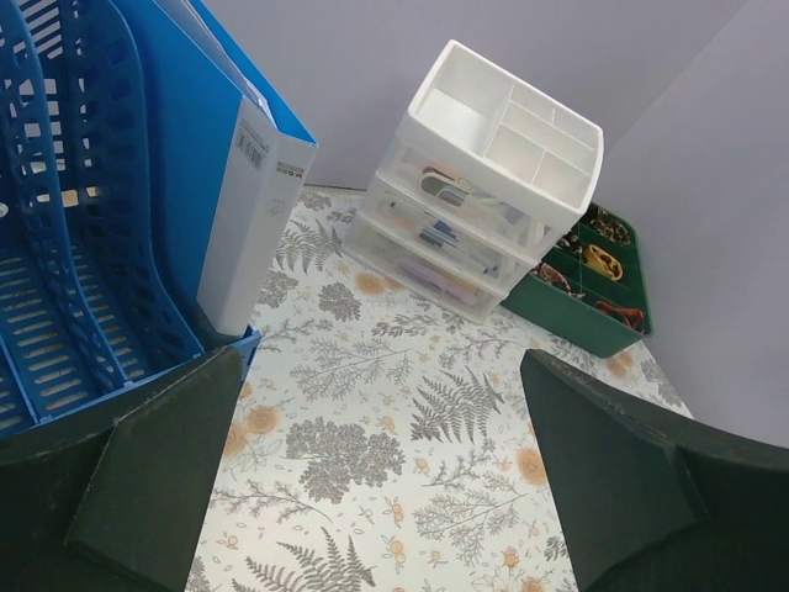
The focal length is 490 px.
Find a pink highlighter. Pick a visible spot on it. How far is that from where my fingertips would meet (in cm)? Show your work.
Where the fingertips would meet: at (380, 359), depth ≈ 14.9 cm
Pink highlighter: at (414, 268), depth ≈ 67.2 cm
Forward = object depth - fingertip depth = 67.2 - 14.9 = 52.3 cm
Right of the fingertips ≈ 4.3 cm
Down from the fingertips ≈ -6.3 cm
Distance = √(forward² + right² + down²) = √(52.3² + 4.3² + (-6.3)²) = 52.9 cm
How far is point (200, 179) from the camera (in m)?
0.323
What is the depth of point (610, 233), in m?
0.903
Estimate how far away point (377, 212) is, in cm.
63.4
